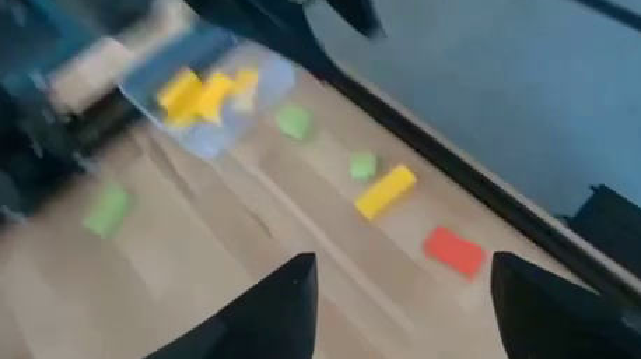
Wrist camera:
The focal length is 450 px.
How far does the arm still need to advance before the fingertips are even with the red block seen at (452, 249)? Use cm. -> 33.3 cm forward.
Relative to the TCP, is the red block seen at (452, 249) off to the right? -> Yes
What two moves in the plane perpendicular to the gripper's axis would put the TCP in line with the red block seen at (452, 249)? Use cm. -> 7.9 cm right / 16.3 cm down.
